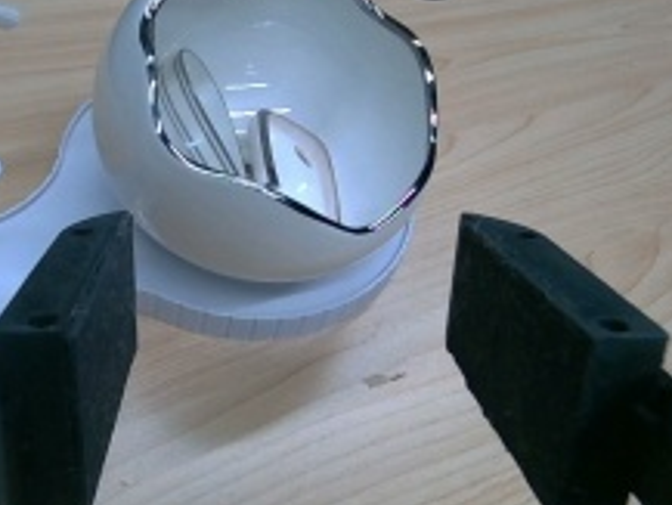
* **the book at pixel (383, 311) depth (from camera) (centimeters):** book not found
* **white bowl (x, y):** (270, 119)
